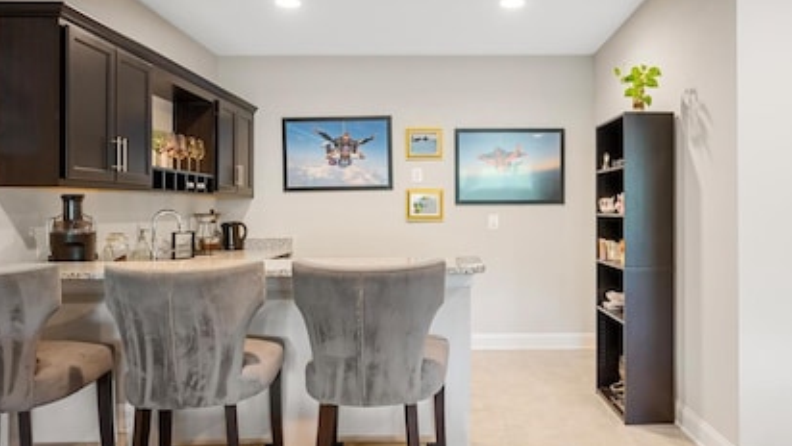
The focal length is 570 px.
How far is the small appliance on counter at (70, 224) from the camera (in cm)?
264.3
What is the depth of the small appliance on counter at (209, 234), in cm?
426.0
